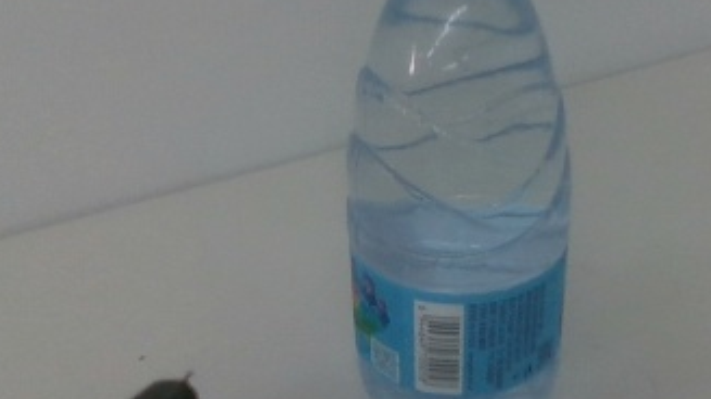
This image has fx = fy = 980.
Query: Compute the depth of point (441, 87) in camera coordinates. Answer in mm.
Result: around 246 millimeters
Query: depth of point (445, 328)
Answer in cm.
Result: around 27.6 centimeters
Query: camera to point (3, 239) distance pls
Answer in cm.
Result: around 41.6 centimeters
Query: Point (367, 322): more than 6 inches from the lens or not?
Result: yes
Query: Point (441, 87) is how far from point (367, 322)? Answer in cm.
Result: around 8.2 centimeters
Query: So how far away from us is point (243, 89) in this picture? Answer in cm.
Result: around 44.3 centimeters
